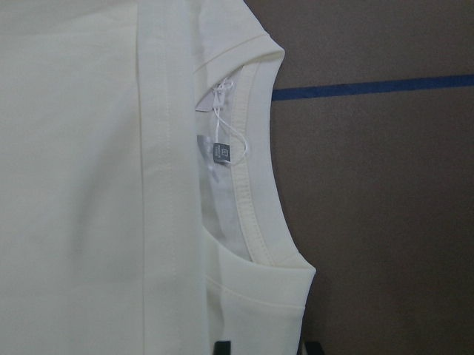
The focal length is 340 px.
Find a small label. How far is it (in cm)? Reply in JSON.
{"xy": [221, 154], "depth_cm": 24.0}
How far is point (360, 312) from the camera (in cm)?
19.5
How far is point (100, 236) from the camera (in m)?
0.220
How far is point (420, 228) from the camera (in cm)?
21.3
